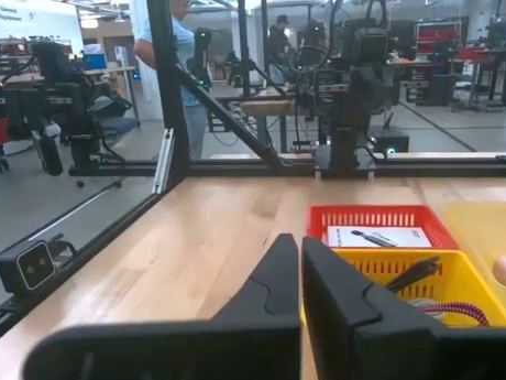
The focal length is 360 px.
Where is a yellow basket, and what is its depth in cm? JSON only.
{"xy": [454, 284], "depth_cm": 34.7}
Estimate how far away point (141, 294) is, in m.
0.403
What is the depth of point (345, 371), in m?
0.069
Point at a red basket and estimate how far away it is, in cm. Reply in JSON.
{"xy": [327, 215], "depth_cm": 47.3}
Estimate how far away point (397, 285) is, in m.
0.350
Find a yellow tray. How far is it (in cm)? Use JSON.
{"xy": [496, 230], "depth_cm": 43.3}
